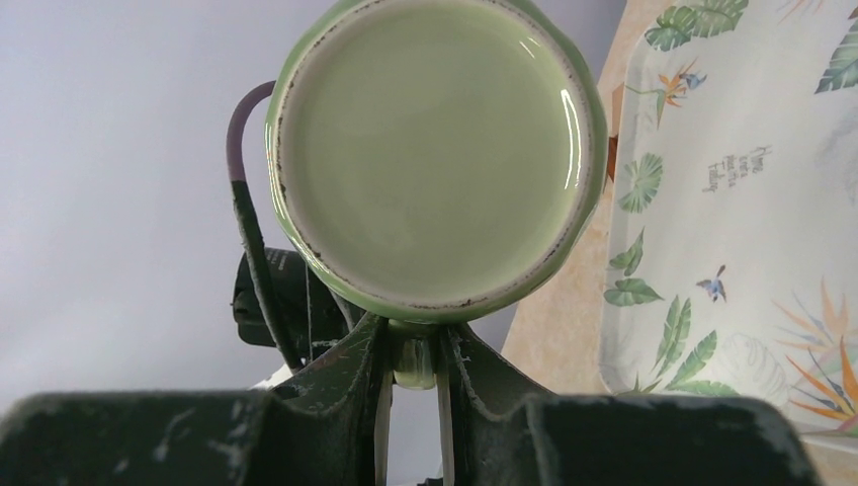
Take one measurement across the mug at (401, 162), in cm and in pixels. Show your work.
Physical size ≈ 7.5 cm
Edge pixels: (268, 162), (605, 162)
Size in pixels = 605 − 268 = 337 px
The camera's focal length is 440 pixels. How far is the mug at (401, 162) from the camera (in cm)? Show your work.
Distance = focal length × physical size ÷ size in pixels = 440 × 7.5 ÷ 337 = 9.8 cm
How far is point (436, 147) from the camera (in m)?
0.10
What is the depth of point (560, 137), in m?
0.10
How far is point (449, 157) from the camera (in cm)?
9.7
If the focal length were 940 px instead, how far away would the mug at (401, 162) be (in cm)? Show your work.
Distance = focal length × physical size ÷ size in pixels = 940 × 7.5 ÷ 337 = 20.9 cm
